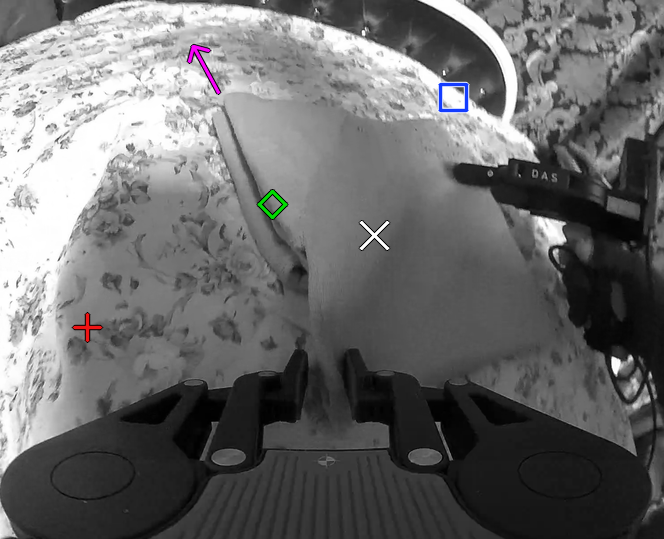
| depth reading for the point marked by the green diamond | 179 mm |
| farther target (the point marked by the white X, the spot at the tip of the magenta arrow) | the spot at the tip of the magenta arrow |
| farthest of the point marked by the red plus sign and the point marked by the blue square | the point marked by the blue square |
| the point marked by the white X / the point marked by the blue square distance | 521 mm |
